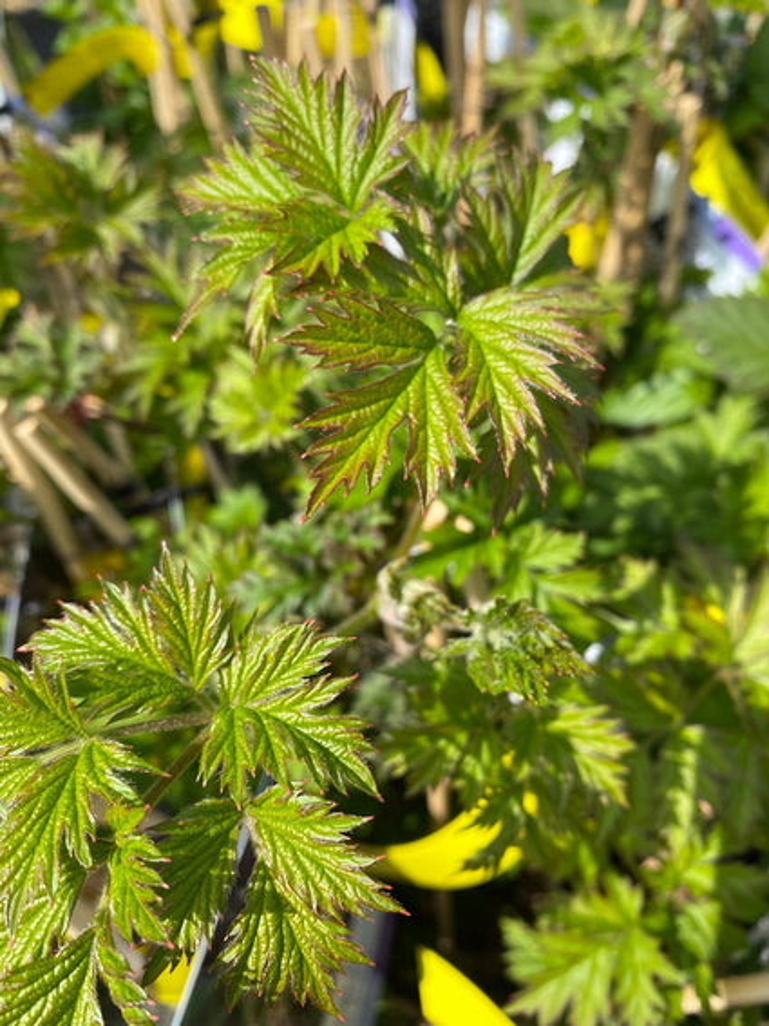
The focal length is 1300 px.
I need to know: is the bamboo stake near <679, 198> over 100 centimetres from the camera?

no

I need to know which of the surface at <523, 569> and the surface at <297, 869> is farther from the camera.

the surface at <523, 569>

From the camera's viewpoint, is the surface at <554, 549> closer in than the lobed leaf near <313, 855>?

no

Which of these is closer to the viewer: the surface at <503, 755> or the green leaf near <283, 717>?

the green leaf near <283, 717>

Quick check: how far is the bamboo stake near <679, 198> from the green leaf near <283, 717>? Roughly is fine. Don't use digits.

forty-seven centimetres

